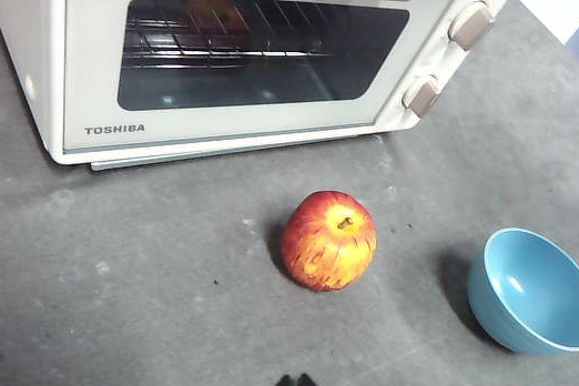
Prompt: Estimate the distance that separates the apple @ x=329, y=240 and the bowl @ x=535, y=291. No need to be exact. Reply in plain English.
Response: The bowl lies at a distance from the apple of about 10 in.

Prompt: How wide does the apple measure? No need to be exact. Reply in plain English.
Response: From the image, the width of the apple is estimated at 3 in.

